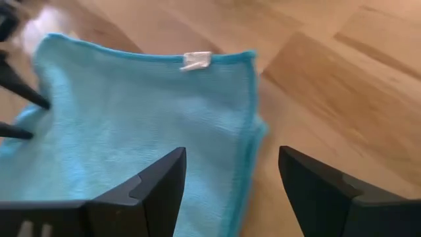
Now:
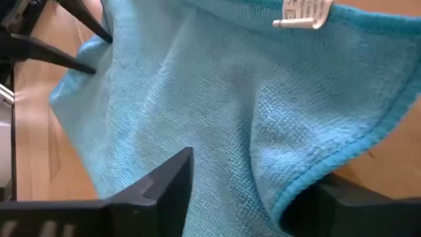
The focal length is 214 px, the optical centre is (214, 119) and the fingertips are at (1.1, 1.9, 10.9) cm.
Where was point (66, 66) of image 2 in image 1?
[3, 135]
